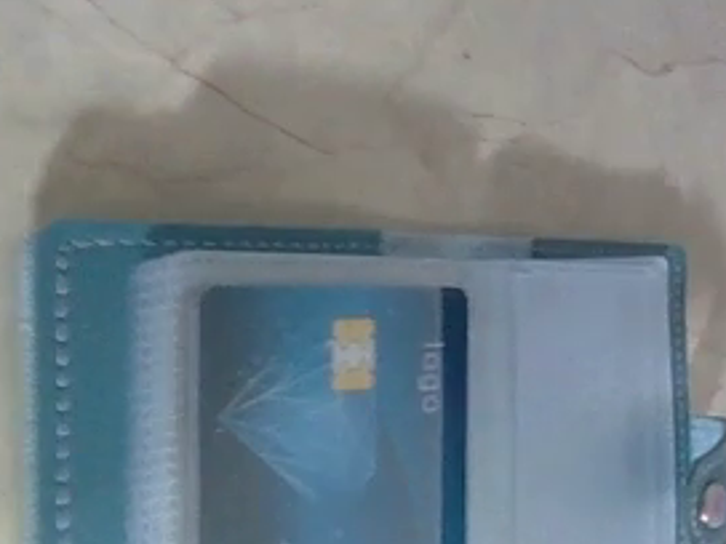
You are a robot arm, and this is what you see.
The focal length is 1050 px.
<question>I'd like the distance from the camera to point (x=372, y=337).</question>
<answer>About 16.3 centimeters.</answer>
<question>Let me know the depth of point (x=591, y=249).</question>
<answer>About 21.3 centimeters.</answer>
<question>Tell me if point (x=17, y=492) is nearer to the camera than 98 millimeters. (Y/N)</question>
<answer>N.</answer>
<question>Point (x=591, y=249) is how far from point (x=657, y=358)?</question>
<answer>About 3.1 centimeters.</answer>
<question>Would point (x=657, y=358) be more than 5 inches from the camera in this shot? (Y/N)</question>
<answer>Y.</answer>
